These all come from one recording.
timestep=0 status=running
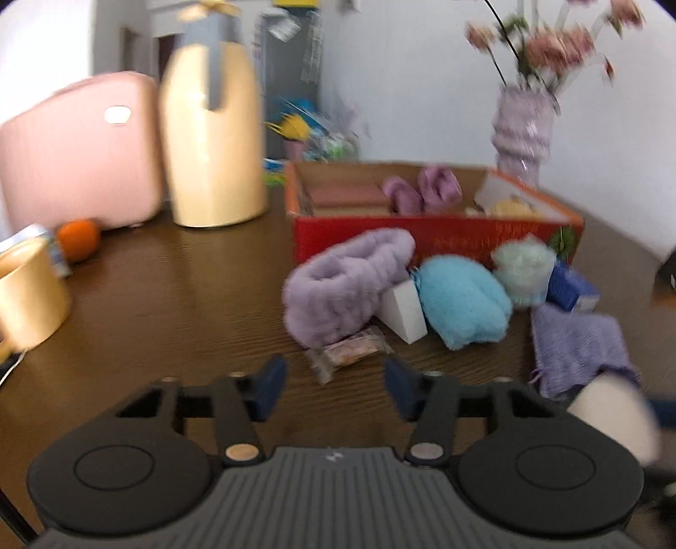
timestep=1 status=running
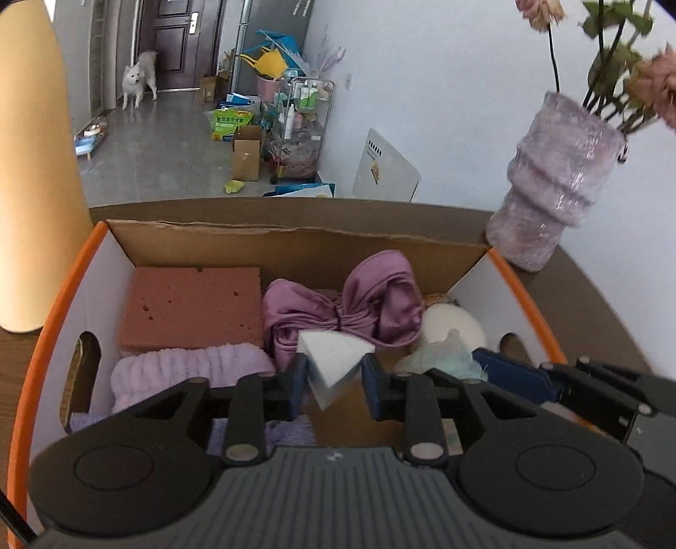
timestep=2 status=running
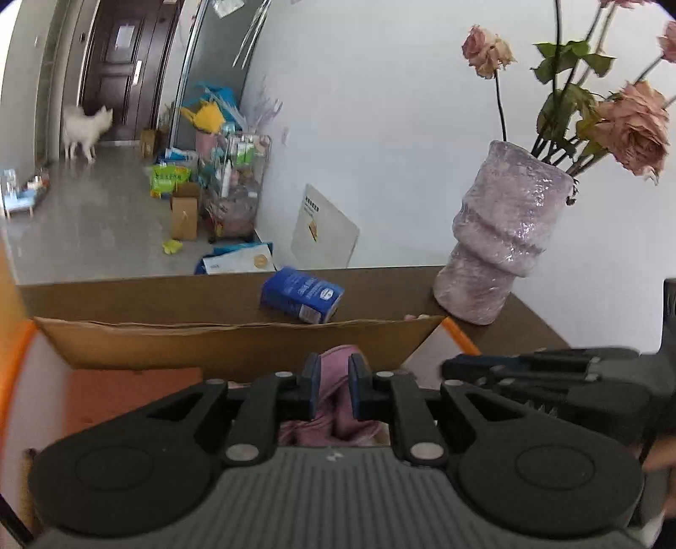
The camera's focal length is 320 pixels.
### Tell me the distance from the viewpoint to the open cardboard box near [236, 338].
About 19.5 centimeters from the camera.

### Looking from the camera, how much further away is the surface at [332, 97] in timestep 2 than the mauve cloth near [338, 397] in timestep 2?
93.2 centimeters behind.

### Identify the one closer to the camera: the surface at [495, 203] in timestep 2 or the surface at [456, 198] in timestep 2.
The surface at [495, 203] in timestep 2, I think.

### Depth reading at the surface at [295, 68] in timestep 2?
It's about 137.8 centimeters away.

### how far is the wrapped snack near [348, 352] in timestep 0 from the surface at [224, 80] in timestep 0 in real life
Somewhere around 32.9 centimeters.

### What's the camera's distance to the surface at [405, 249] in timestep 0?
Close to 22.2 centimeters.

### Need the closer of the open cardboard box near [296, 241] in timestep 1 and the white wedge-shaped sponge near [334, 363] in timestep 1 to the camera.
It looks like the white wedge-shaped sponge is nearer.

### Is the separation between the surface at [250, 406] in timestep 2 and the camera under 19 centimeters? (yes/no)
yes

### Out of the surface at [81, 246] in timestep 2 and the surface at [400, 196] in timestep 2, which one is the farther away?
I'd go with the surface at [81, 246] in timestep 2.

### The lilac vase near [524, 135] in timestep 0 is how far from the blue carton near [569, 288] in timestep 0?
I'd say 41.2 centimeters.

